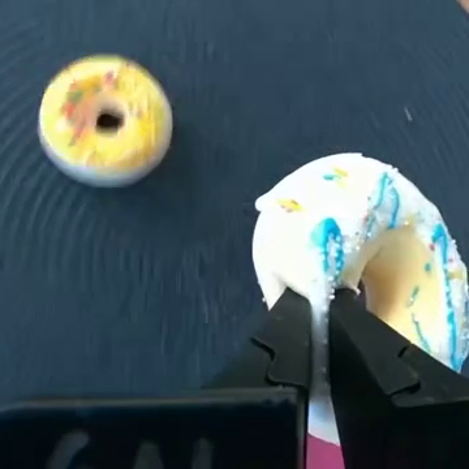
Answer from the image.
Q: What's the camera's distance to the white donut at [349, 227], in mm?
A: 105 millimetres
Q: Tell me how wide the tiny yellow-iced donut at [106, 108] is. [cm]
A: 4.9 centimetres
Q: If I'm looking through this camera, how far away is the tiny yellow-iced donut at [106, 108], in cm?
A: 17.0 centimetres
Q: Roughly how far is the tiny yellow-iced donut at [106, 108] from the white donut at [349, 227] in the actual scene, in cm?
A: 12.0 centimetres
